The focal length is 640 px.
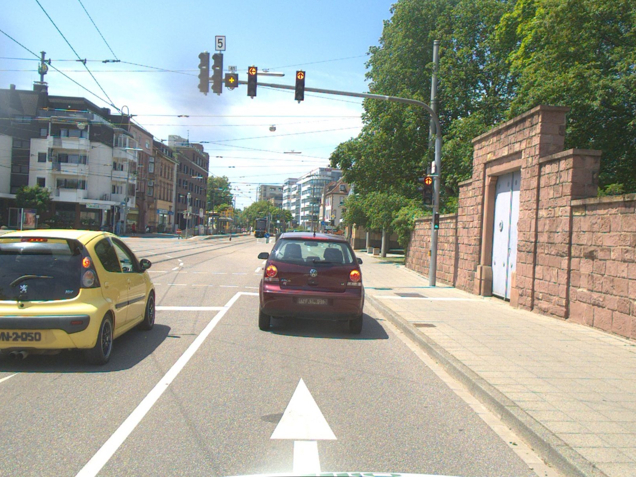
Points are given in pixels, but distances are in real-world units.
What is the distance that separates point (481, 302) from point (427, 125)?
18.3m

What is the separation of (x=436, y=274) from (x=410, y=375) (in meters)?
12.5

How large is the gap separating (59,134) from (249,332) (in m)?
72.1

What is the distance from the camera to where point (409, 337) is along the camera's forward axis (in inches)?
379

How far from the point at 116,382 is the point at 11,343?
1.32 m

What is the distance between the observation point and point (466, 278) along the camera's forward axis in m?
17.7

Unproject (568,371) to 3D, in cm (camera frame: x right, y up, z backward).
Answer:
(262, -133, -674)

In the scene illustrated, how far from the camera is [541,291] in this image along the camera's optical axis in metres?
12.4

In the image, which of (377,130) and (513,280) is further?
(377,130)

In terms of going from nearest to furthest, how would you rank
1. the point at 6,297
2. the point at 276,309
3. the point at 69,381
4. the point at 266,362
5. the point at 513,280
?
1. the point at 69,381
2. the point at 6,297
3. the point at 266,362
4. the point at 276,309
5. the point at 513,280

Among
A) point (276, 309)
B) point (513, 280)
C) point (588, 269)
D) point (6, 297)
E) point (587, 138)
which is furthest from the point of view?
point (587, 138)

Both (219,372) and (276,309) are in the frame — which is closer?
(219,372)

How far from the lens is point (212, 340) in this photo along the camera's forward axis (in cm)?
872

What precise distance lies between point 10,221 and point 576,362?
253 ft

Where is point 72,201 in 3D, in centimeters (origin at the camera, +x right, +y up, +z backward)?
(-2774, 395, -7252)

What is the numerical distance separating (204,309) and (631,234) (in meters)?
7.15

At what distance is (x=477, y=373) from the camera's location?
6627 mm

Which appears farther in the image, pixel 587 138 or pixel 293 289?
pixel 587 138

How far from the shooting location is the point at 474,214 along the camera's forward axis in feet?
56.4

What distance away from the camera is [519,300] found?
44.0 ft

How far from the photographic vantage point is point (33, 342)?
22.5ft

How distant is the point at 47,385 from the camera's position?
611 centimetres

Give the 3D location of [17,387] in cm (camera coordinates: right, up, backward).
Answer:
(-294, -139, -628)
